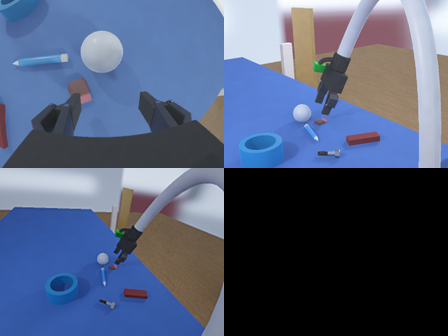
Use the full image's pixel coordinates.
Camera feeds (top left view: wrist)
The arm's lateral step to align the jaws with the roll of tape is 7 inches to the left.
The end effector reaches the marker with its fingertips after moving 4 inches to the left, 2 inches up and 1 inch forward.
To line up with the plug, the gripper must shift left.
From the viewpoint of this photo, the plug is 6 inches away.
